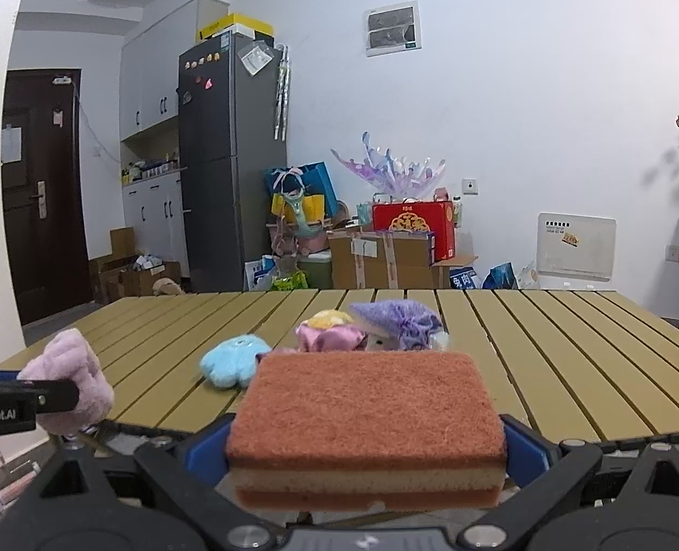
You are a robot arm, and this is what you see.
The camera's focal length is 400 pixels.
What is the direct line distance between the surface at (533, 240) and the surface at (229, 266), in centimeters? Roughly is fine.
Around 180 cm

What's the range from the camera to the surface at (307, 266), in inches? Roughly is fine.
Around 95 in

